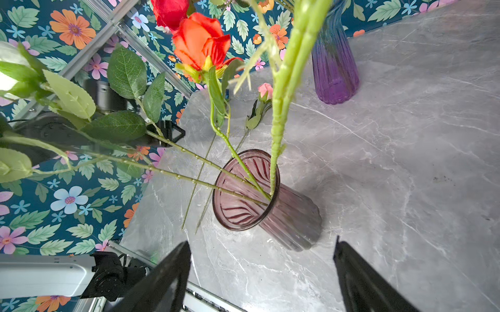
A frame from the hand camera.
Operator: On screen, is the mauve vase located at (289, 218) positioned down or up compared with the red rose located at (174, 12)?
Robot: down
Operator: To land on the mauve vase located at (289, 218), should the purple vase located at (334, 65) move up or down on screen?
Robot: down
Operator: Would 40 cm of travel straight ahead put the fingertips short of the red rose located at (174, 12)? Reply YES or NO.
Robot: NO.
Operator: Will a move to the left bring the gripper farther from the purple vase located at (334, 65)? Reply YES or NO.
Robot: YES.
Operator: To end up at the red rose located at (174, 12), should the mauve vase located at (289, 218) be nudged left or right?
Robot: left
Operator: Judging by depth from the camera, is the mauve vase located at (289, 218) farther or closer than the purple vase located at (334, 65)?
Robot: closer
